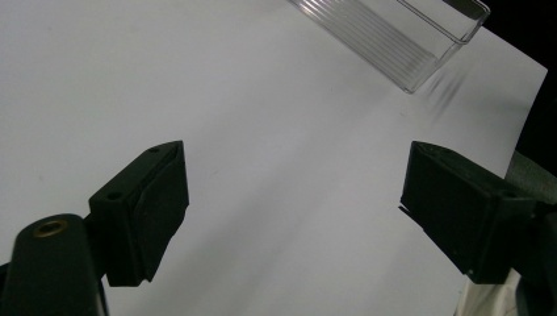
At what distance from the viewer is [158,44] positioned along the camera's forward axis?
25.9 cm

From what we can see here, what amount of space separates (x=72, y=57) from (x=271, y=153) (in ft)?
0.587

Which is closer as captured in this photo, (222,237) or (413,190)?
(413,190)

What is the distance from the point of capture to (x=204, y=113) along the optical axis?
9.31 inches

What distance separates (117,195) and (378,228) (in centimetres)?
20.4

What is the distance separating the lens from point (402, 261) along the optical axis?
219mm

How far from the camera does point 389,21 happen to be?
0.376 metres

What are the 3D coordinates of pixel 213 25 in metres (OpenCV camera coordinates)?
(-0.066, -0.135, 0.289)

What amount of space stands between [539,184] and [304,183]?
1453 mm

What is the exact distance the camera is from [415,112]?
1.004 feet

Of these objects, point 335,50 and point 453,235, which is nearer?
point 453,235

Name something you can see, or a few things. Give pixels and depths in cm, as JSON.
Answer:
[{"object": "tray", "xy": [394, 36], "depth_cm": 36.2}]

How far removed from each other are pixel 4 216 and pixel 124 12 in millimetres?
199

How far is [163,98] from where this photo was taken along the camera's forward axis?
234 mm

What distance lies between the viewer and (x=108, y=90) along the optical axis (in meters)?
0.224

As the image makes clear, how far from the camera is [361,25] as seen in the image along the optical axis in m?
0.355

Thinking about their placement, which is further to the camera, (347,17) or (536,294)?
(347,17)

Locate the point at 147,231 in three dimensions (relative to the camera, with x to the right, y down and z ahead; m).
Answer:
(-0.034, 0.019, 0.073)
